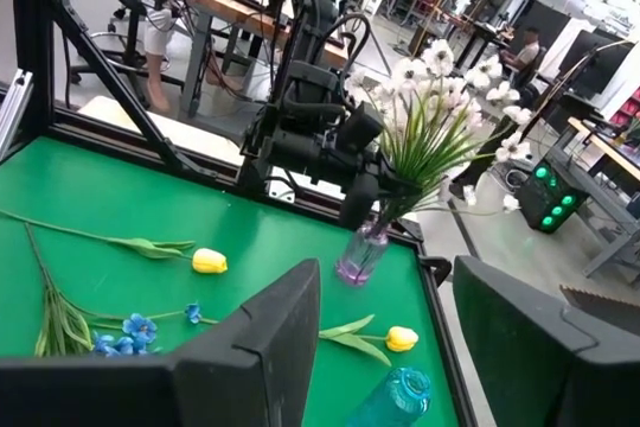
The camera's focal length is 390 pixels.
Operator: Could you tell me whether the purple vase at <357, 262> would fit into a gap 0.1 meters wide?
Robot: Yes.
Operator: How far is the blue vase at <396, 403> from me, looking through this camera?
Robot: About 0.400 meters.
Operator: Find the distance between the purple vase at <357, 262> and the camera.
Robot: About 0.627 meters.
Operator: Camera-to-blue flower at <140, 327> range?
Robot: About 0.457 meters.
